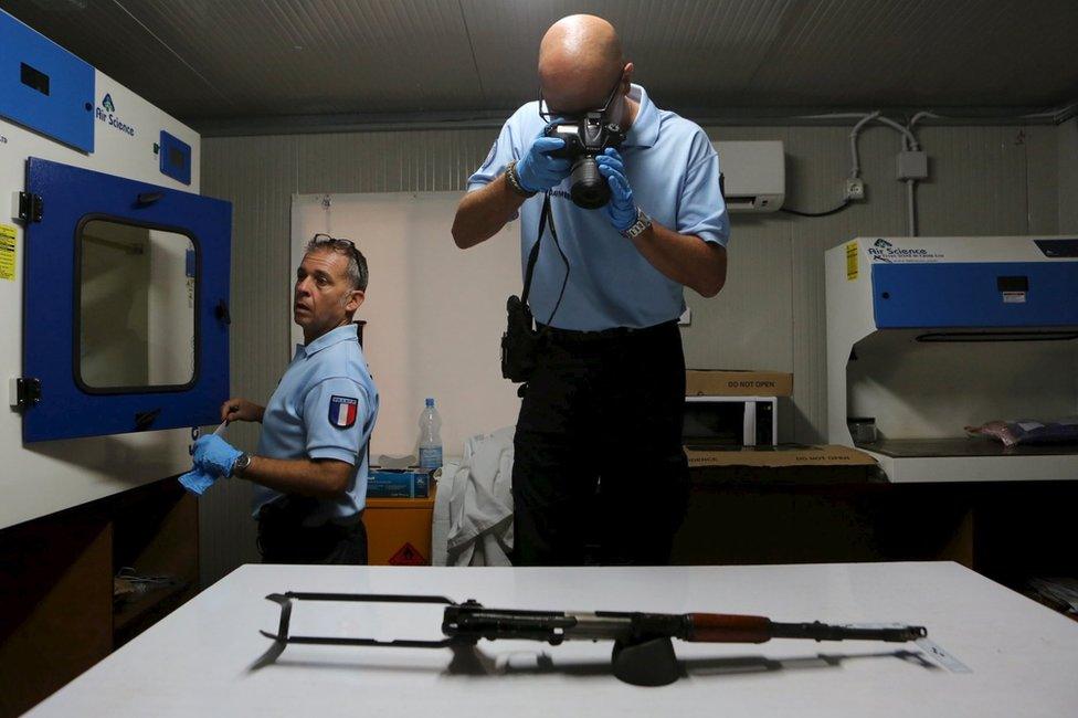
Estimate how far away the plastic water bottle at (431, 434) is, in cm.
308.0
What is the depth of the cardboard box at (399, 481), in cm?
254.3
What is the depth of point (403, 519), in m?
2.490
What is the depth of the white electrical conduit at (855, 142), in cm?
306.2
